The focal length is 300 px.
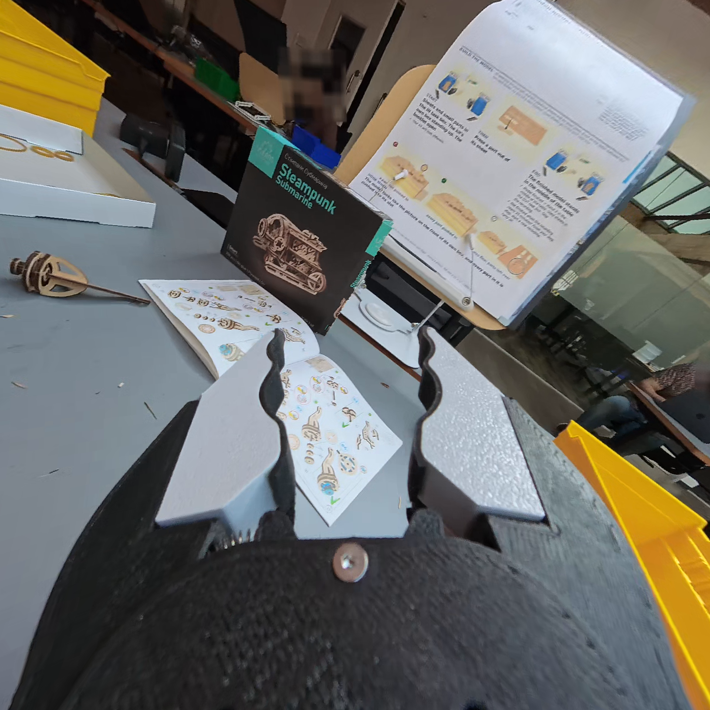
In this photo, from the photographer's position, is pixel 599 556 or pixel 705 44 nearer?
pixel 599 556

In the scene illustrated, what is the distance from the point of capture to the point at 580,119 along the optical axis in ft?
1.23

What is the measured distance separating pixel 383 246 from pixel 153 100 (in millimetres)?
4005

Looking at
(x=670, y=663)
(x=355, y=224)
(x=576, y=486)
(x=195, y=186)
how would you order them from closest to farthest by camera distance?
(x=670, y=663) → (x=576, y=486) → (x=355, y=224) → (x=195, y=186)

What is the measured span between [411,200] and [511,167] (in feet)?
0.44

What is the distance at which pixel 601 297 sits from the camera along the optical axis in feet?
11.64

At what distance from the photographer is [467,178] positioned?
0.40 metres

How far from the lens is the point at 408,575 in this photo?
0.159 ft

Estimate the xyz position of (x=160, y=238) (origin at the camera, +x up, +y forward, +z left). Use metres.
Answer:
(0.151, 0.385, 0.251)

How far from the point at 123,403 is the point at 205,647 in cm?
22.7

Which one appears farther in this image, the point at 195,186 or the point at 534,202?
the point at 195,186

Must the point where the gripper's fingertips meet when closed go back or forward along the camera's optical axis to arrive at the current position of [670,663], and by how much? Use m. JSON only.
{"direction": "back", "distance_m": 0.110}

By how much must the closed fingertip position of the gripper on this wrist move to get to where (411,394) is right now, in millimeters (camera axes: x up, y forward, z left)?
(-70, 278, -84)

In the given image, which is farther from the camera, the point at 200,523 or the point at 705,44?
the point at 705,44

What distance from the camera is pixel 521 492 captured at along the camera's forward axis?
2.55 inches

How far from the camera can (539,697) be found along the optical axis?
0.04 meters

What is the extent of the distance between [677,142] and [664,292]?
145.7 cm

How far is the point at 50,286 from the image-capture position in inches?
9.55

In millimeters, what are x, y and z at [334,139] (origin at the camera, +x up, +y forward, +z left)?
(1660, 2296, 158)

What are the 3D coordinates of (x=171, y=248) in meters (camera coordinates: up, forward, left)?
(0.136, 0.381, 0.235)

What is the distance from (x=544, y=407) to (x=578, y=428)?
331.6cm

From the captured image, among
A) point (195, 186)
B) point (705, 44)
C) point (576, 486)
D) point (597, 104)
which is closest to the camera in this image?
point (576, 486)

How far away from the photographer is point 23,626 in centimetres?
12.8

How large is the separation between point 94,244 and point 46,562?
0.30m

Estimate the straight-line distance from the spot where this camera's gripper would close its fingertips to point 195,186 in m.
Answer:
0.59

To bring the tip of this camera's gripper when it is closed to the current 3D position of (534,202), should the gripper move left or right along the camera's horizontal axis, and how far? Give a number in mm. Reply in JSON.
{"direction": "right", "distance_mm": 238}

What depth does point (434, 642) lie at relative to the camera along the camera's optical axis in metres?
0.04
